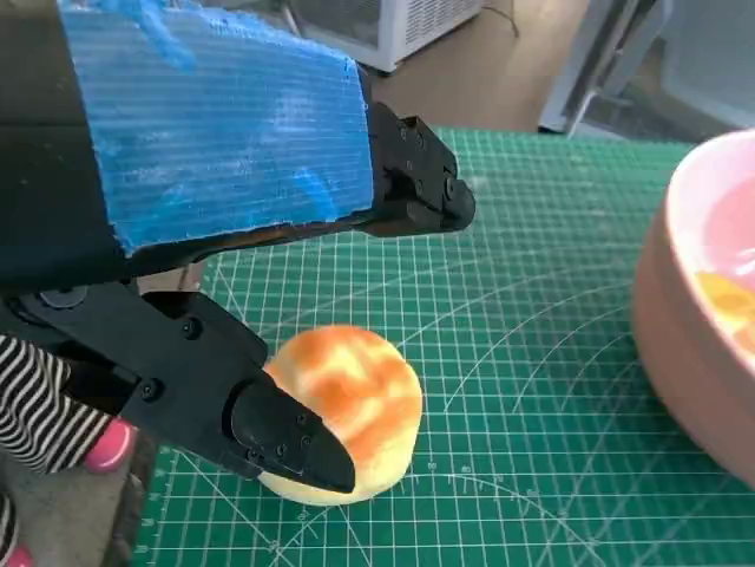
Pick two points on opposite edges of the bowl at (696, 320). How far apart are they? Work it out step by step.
Actual size ≈ 13.2 cm
Opposite edges: (694, 149), (694, 441)
Apparent size = 441 - 149 = 292 px
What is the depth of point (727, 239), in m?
0.268
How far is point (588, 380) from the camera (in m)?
0.247
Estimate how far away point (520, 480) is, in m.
0.214
